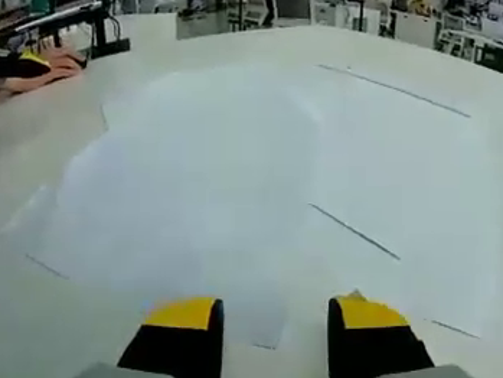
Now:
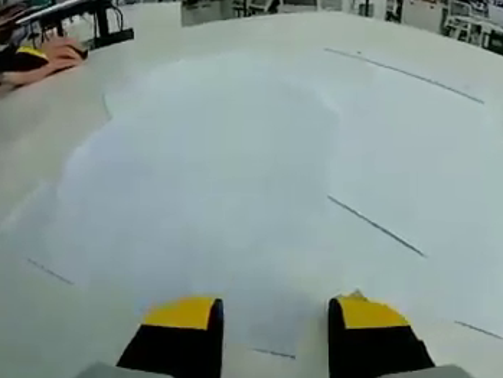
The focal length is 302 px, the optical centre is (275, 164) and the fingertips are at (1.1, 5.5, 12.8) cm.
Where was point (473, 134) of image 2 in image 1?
[457, 147]
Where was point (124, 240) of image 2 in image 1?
[121, 243]
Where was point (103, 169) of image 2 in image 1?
[101, 176]
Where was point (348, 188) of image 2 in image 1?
[332, 196]
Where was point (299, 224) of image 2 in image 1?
[285, 231]
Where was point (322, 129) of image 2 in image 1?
[309, 142]
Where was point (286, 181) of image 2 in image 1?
[273, 190]
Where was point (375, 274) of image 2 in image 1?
[360, 277]
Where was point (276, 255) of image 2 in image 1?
[264, 259]
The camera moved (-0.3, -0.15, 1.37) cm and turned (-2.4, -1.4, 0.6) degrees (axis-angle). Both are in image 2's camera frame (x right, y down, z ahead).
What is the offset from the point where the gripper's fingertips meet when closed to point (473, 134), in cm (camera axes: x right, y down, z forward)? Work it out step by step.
In image 1: (457, 147)
Lens distortion: too large to triangulate
Estimated depth: about 26.4 cm
Right of the camera: about 20.6 cm
Down from the camera: about -3.0 cm
Offset = (right, down, depth) - fingertips = (20.6, -3.0, 26.4) - (1.1, 5.5, 12.8) = (19.5, -8.5, 13.6) cm
Between the fingers? no
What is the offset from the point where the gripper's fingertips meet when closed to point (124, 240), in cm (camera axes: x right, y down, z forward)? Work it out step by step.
In image 1: (121, 243)
Lens distortion: too large to triangulate
Estimated depth: about 15.6 cm
Right of the camera: about -8.7 cm
Down from the camera: about 4.4 cm
Offset = (right, down, depth) - fingertips = (-8.7, 4.4, 15.6) - (1.1, 5.5, 12.8) = (-9.8, -1.1, 2.8) cm
Between the fingers? no
